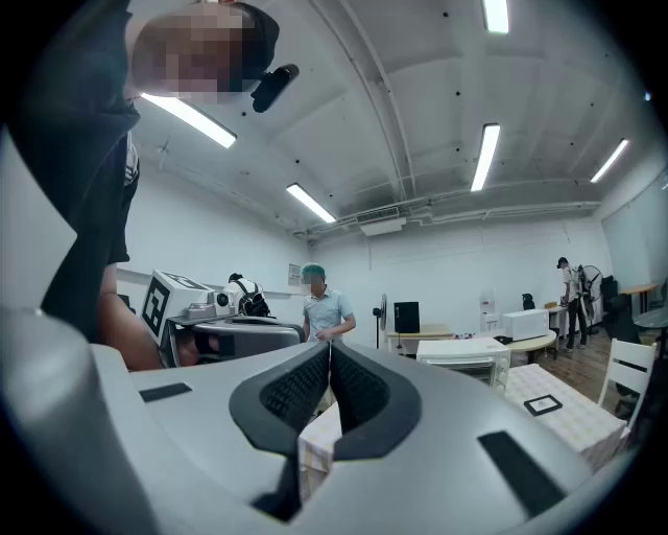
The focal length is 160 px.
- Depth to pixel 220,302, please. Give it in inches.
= 6.4
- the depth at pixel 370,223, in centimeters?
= 317.8
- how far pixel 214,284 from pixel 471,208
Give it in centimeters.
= 516.8
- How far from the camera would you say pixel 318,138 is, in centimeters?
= 185.7
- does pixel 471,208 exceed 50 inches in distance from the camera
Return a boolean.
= true
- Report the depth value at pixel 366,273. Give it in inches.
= 148.8
